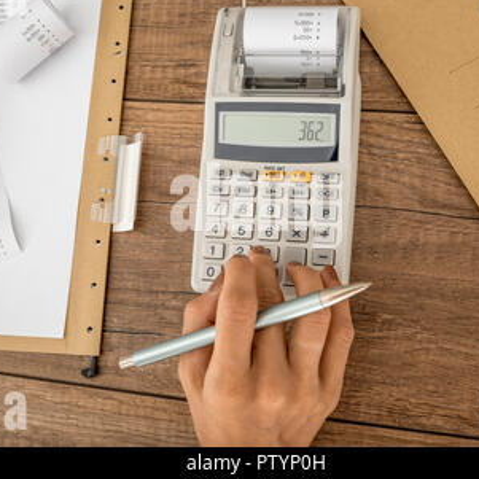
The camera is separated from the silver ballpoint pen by 42 cm.
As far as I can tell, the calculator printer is 47 cm from the camera.
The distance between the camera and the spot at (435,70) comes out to 50 cm.
